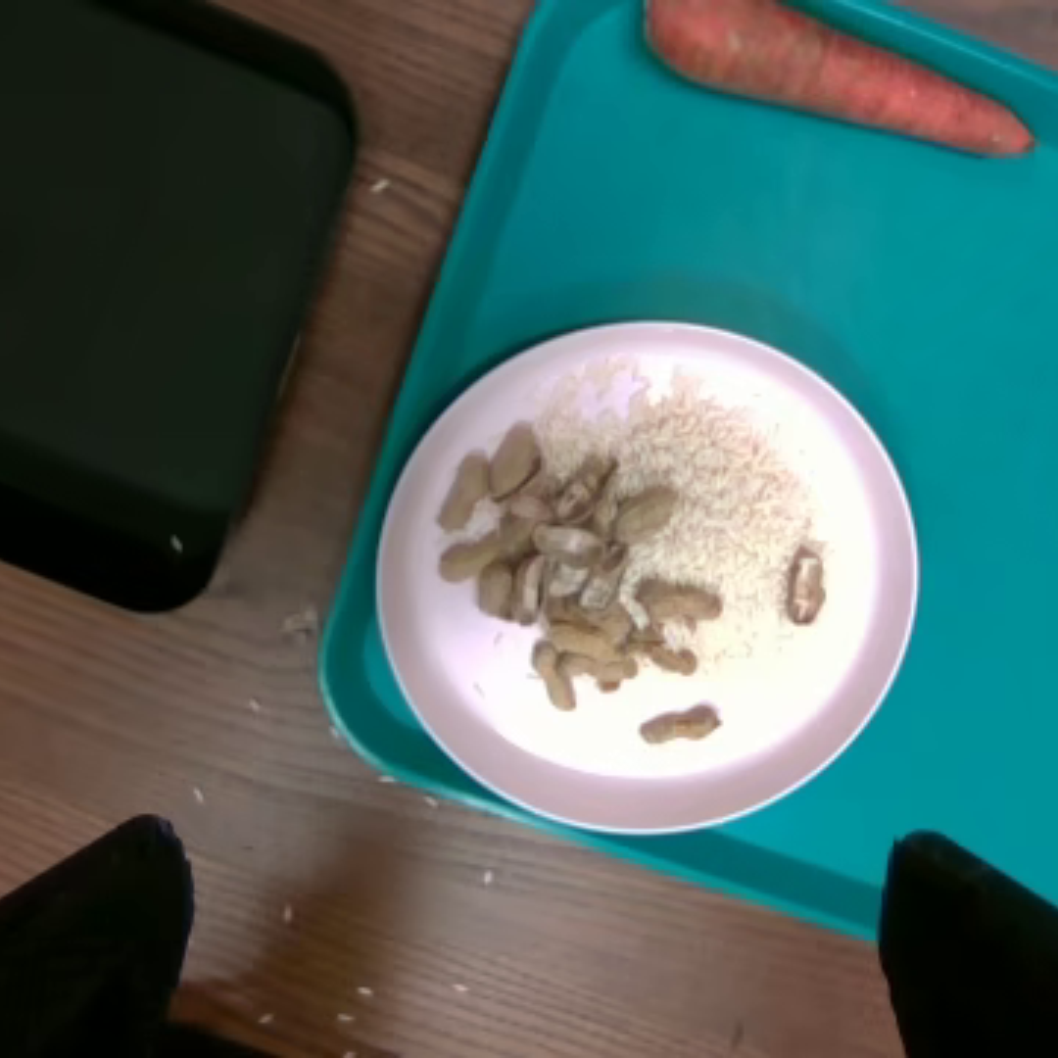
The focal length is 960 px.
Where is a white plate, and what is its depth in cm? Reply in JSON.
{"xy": [565, 762], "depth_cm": 36.4}
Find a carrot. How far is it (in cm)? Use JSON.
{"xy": [742, 45], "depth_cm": 27.8}
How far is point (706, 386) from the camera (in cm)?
32.7
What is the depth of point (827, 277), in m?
0.322
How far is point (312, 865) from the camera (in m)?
0.387
